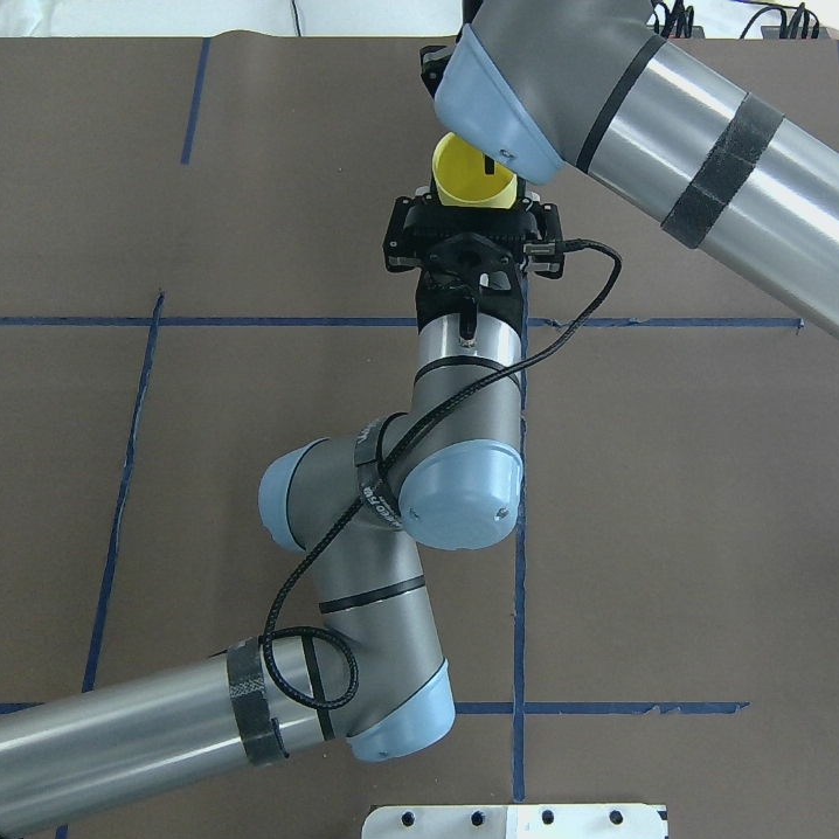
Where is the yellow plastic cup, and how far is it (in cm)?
(459, 175), 63.6 cm
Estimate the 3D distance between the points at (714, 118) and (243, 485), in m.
0.618
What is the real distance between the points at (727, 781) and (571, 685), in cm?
16.1
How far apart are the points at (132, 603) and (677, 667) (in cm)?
52.5
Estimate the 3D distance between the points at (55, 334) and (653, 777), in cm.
77.1
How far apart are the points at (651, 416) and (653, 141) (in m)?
0.488
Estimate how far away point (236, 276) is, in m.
0.913
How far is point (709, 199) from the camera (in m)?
0.394
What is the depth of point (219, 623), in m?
0.782
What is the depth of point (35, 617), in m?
0.782
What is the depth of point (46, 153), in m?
0.973
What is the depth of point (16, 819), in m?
0.480
